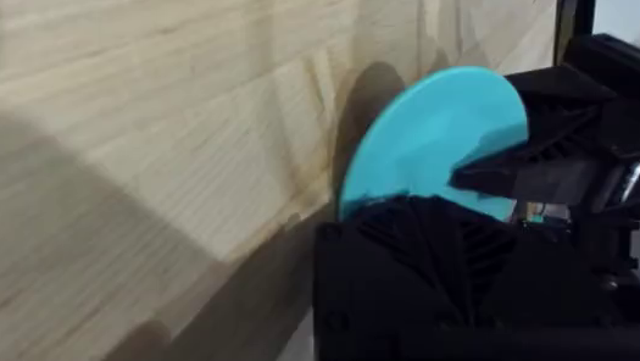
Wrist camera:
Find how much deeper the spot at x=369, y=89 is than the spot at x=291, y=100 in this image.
5.3 centimeters, approximately.
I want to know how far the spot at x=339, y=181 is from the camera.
Roughly 18.2 centimeters.
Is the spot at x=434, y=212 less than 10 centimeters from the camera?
no
